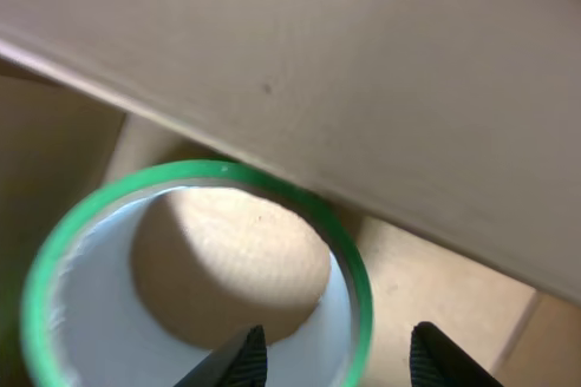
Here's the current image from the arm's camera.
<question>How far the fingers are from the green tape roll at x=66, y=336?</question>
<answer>7.1 centimetres</answer>
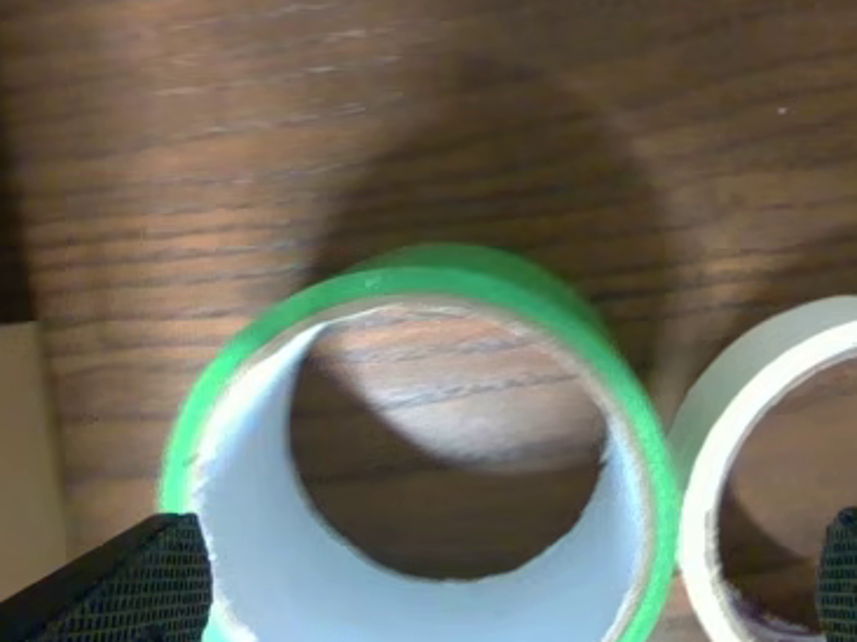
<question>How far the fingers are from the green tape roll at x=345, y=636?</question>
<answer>7.5 centimetres</answer>
